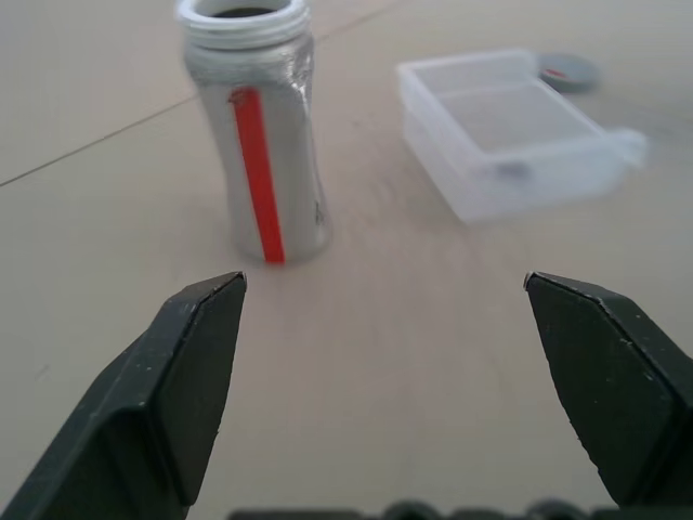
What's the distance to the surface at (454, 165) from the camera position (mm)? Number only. 234
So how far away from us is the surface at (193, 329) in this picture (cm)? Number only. 7.0
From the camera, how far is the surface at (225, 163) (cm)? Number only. 18.1
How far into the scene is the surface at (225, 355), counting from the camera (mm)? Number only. 83
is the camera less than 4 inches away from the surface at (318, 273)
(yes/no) no
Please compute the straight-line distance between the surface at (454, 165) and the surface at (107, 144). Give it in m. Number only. 0.222
